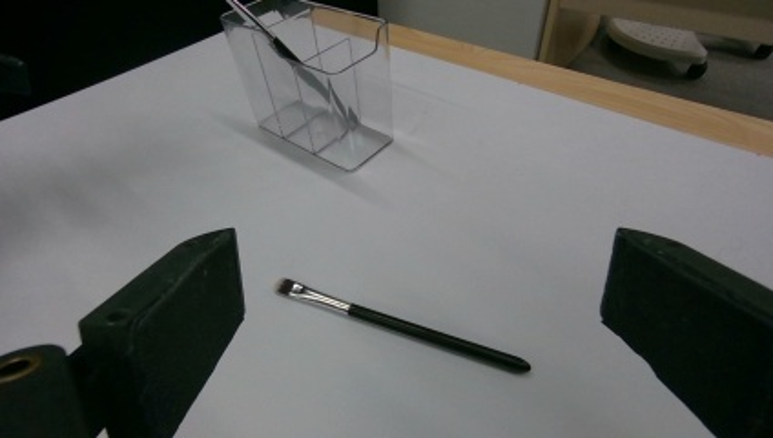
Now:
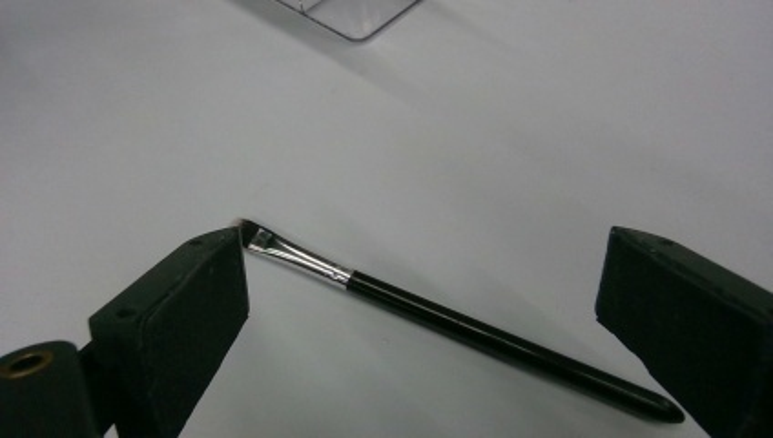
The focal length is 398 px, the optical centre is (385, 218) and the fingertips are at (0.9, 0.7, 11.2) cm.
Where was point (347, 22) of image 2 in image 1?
[342, 159]
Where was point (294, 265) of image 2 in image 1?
[315, 302]
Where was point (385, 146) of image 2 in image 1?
[369, 233]
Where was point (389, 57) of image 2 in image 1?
[370, 180]
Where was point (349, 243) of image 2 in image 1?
[362, 292]
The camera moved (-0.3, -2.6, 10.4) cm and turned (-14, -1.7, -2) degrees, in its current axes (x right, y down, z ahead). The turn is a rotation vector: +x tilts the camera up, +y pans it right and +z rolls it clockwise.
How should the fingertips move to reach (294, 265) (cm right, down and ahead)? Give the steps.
Same point in image 1: (315, 302)
Lens distortion: small
Without the rotation = (315, 302) rotated by (14, 1.7, 2) degrees = (327, 201)
Shift in y = 201 - 265 = -64 px
Pixels from centre = 201 - 218 = -17 px
Depth = (focal length · move down - pixels from centre · move ahead) / shift = (398 · (-2.6) - (-17) · 10.4) / (-64) = (-1034.8 - (-176.8)) / (-64) = -858 / (-64) = 13.4 cm
Right of the camera = (x - centre x) · depth / focal length = (294 - 385) · 13.4 / 398 = -3.1 cm
Down from the camera = (y - centre y) · depth / focal length = (265 - 218) · 13.4 / 398 = 1.6 cm
From the fingertips = (right, down, depth) - fingertips = (-3.1, 1.6, 13.4) - (0.9, 0.7, 11.2) = (-4.0, 0.9, 2.2) cm
Between the fingers? no
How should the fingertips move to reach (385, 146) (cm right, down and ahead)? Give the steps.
Same point in image 1: (369, 233)
Lens distortion: small, but the parallax is too slight for a reliable depth
Estimated depth ≈ 16.6 cm
Right of the camera = (x - centre x) · depth / focal length = (385 - 385) · 16.6 / 398 = 0.0 cm
Down from the camera = (y - centre y) · depth / focal length = (146 - 218) · 16.6 / 398 = -3.0 cm
From the fingertips = (right, down, depth) - fingertips = (0.0, -3.0, 16.6) - (0.9, 0.7, 11.2) = (-0.9, -3.7, 5.4) cm
Between the fingers? no
